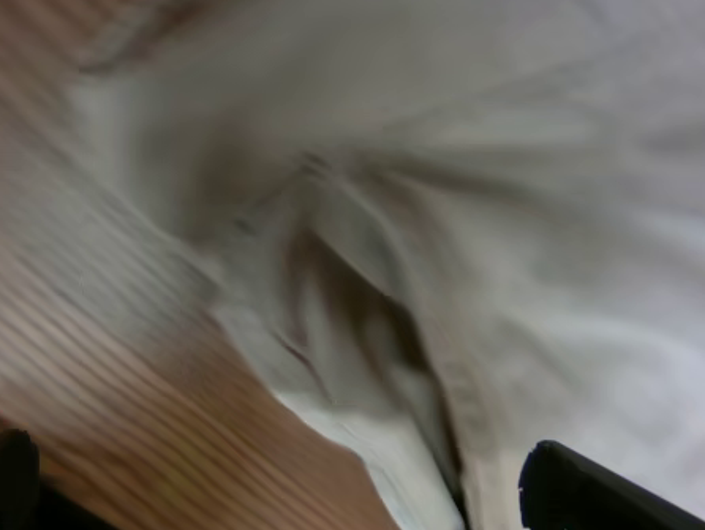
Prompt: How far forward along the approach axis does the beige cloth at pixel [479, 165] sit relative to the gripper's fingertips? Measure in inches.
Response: about 2.5 in

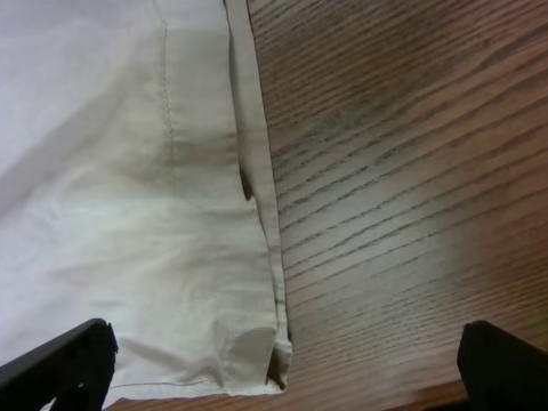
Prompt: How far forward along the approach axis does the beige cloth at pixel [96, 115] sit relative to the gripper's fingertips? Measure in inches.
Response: about 3.7 in

